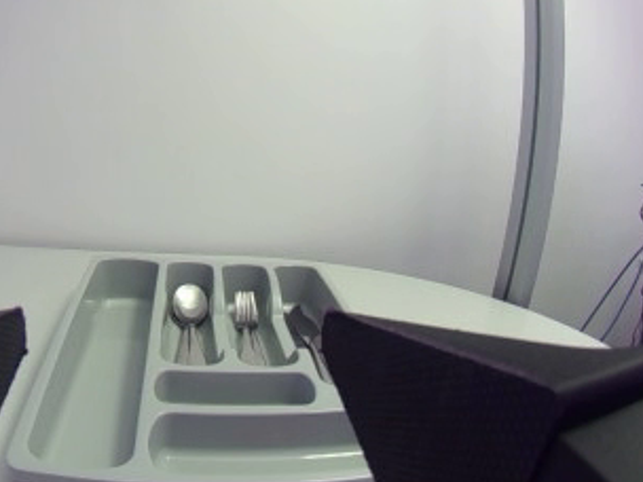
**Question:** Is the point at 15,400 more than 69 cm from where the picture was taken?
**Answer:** nope

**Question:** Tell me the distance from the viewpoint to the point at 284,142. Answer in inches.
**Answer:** 31 in

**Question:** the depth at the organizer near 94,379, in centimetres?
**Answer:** 39 cm

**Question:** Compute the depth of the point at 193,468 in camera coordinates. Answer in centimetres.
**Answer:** 31 cm

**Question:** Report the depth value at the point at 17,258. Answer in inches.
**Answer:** 25 in

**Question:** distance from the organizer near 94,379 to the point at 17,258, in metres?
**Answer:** 0.37 m

